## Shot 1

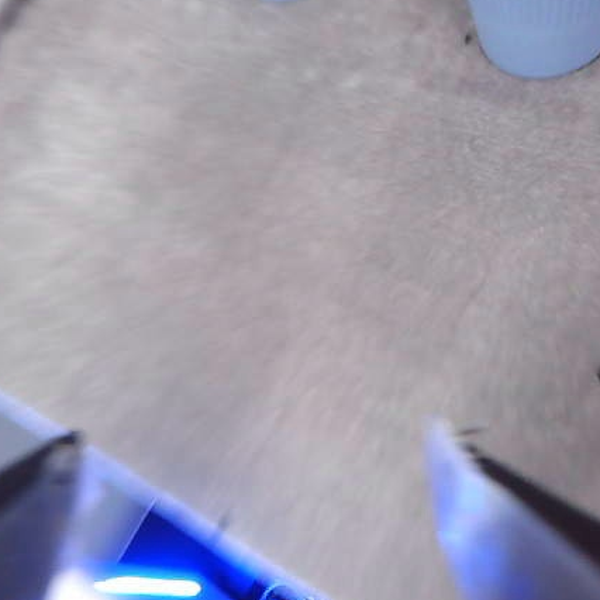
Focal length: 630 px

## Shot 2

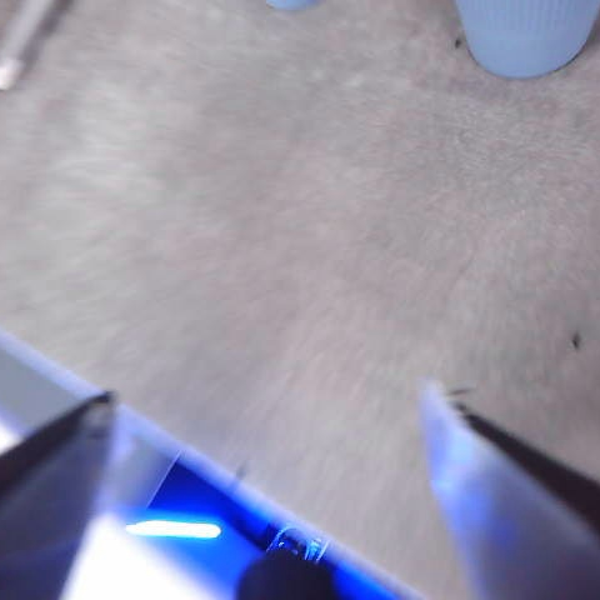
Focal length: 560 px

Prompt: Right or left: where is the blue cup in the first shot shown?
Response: right

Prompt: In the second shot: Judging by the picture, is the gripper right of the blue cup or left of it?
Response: left

